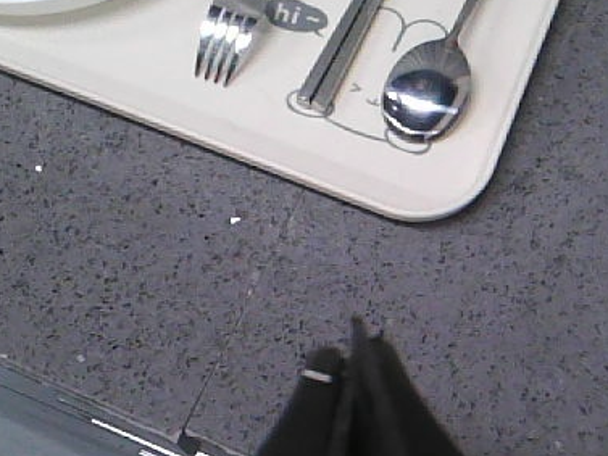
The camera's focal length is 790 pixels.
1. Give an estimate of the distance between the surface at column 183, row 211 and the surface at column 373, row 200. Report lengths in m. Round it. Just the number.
0.08
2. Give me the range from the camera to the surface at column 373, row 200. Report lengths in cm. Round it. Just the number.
32
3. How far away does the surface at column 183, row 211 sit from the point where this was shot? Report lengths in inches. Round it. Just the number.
13
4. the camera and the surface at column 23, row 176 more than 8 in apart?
Yes
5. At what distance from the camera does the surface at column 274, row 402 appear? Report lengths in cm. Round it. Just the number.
30
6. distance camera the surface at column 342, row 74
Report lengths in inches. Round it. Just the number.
14
